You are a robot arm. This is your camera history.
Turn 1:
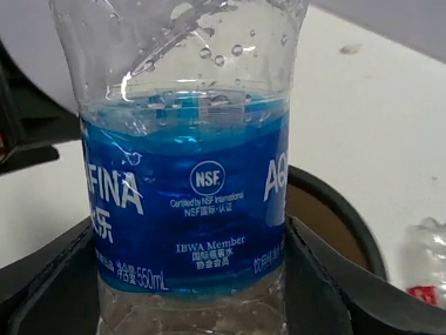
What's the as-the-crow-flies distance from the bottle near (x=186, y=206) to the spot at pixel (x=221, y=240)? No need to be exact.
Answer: 12 millimetres.
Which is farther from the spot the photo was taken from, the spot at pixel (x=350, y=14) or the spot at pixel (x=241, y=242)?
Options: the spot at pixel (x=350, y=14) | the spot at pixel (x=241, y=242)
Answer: the spot at pixel (x=350, y=14)
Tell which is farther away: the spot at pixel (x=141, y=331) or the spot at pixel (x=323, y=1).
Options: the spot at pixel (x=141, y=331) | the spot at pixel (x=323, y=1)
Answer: the spot at pixel (x=323, y=1)
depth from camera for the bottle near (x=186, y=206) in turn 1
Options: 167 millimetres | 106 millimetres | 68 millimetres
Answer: 106 millimetres
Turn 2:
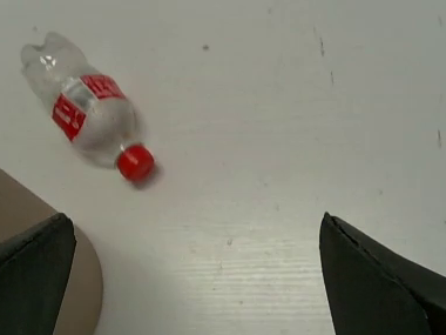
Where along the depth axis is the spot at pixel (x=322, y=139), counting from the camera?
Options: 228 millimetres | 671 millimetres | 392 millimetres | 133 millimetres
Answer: 392 millimetres
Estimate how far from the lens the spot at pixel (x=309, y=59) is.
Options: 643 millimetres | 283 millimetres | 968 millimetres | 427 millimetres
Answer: 427 millimetres
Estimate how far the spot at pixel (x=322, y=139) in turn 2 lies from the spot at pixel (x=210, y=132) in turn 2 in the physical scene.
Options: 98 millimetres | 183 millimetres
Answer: 98 millimetres
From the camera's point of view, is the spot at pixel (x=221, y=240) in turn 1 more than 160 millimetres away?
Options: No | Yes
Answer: No
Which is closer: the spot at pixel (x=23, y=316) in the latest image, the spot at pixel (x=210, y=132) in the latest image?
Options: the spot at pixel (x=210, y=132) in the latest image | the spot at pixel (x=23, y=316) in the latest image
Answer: the spot at pixel (x=23, y=316) in the latest image
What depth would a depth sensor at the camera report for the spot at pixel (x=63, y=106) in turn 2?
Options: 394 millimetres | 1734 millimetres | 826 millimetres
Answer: 394 millimetres
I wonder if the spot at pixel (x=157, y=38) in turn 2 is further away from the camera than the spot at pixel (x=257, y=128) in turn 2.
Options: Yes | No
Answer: Yes
